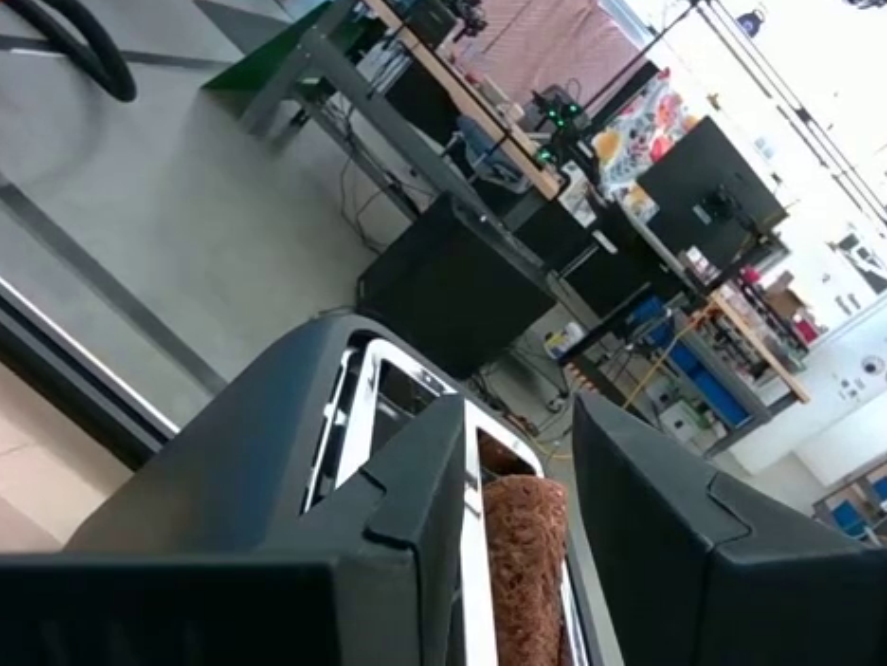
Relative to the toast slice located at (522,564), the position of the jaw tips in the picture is higher.
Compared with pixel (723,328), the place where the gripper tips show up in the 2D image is lower.
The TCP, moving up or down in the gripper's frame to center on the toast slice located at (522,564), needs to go 8 cm down.
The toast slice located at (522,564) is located 10 cm from the end effector's fingertips.
